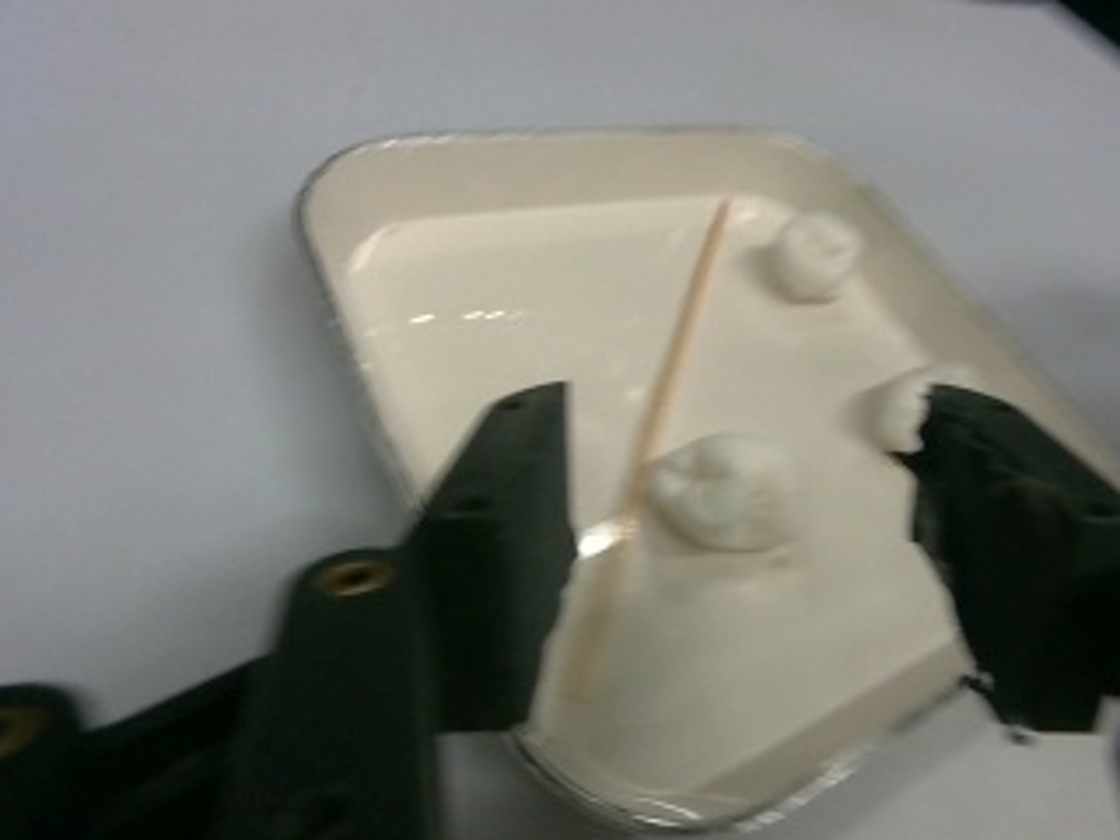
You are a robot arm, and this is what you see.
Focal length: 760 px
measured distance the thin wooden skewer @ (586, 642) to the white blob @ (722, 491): 37 millimeters
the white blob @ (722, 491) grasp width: 29 millimeters
